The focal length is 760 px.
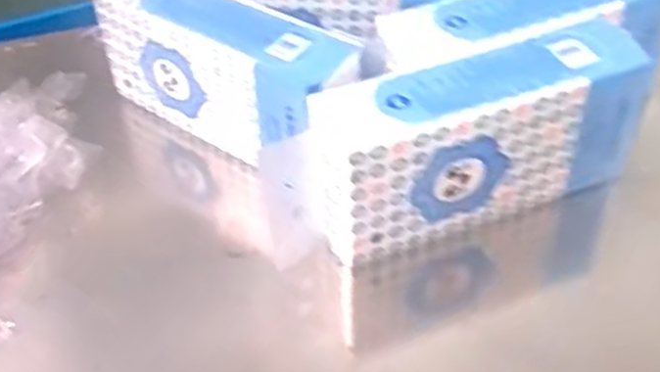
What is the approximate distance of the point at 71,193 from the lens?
83.5 centimetres

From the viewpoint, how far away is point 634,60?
0.740 metres

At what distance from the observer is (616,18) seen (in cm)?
79.4

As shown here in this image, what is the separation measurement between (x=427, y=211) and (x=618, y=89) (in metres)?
0.211

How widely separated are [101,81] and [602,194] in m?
0.640

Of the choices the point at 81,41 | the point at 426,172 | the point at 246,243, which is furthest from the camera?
the point at 81,41

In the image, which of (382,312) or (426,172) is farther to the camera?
(382,312)

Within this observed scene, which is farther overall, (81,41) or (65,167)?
(81,41)

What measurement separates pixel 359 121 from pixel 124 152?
40.3cm

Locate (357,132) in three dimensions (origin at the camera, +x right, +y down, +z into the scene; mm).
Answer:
(24, -49, 692)

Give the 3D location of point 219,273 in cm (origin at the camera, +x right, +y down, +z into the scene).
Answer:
(-11.4, 8.8, 78.2)

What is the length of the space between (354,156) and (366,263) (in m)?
0.147

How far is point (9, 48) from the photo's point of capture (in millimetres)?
1030

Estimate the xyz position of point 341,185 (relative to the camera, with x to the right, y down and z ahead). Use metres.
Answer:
(0.009, -0.002, 0.702)

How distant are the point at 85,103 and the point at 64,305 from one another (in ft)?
1.074

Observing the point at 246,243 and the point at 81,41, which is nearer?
the point at 246,243

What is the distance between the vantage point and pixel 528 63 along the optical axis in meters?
0.729

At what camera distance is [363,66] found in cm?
76.8

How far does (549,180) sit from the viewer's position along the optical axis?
31.20 inches

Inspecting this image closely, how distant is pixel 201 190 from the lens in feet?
3.095

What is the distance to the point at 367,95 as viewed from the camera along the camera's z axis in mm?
714

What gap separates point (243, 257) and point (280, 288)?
0.059 meters

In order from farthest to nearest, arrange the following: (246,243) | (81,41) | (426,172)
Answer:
1. (81,41)
2. (246,243)
3. (426,172)
